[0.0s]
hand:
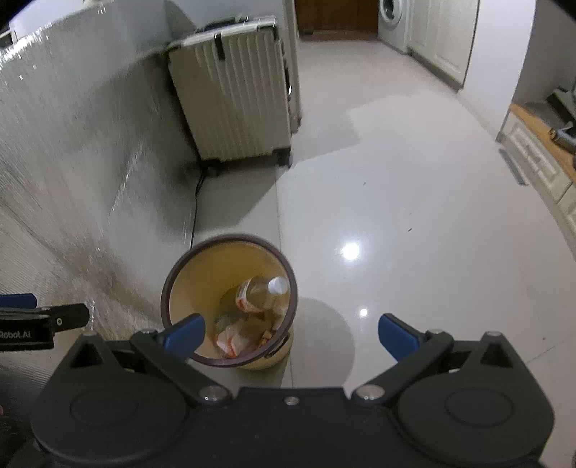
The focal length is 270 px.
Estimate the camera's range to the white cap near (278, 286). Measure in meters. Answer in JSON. {"result_m": 0.471}
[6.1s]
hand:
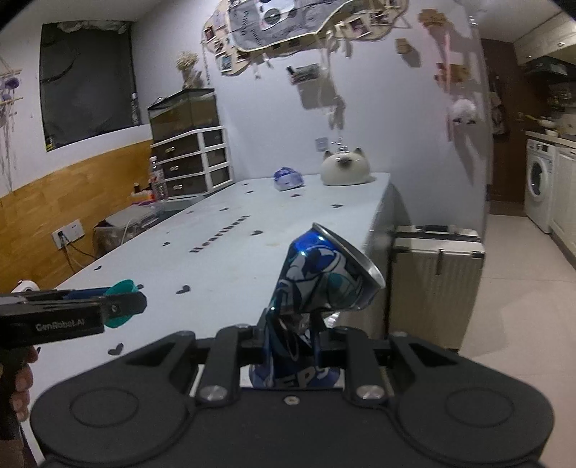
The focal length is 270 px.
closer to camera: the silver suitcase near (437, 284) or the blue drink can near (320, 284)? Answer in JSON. {"result": "blue drink can"}
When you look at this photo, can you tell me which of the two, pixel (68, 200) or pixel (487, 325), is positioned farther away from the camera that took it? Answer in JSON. {"result": "pixel (487, 325)"}
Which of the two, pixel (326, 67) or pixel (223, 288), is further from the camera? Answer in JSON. {"result": "pixel (326, 67)"}
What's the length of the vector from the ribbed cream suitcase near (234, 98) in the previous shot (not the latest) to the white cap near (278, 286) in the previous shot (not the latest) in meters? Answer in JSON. {"result_m": 0.617}
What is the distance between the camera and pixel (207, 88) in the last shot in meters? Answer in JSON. {"result_m": 1.036}
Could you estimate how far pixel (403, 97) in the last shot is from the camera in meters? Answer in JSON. {"result_m": 0.814}
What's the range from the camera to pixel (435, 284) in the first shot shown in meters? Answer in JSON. {"result_m": 0.684}
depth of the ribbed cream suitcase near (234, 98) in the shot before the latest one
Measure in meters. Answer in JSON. {"result_m": 0.727}
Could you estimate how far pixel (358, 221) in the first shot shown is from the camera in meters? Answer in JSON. {"result_m": 0.820}
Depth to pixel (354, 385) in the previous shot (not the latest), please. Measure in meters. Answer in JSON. {"result_m": 0.572}
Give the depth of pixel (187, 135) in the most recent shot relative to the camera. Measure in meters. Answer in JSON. {"result_m": 1.007}
